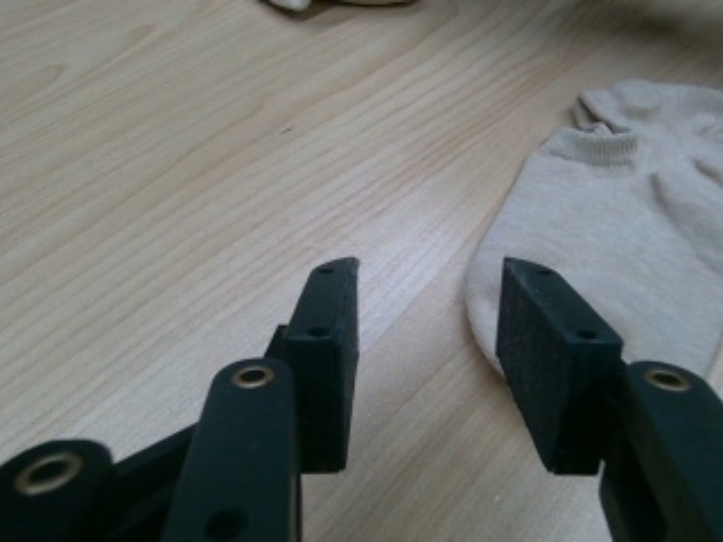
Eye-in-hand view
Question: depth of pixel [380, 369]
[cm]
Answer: 15.3 centimeters

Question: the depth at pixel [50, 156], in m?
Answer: 0.207 meters

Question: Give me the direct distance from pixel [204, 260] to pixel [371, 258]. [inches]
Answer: 2.3 inches

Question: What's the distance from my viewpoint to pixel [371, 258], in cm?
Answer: 17.6 centimeters

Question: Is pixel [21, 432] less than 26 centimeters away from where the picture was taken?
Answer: yes

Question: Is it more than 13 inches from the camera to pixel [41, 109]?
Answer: no

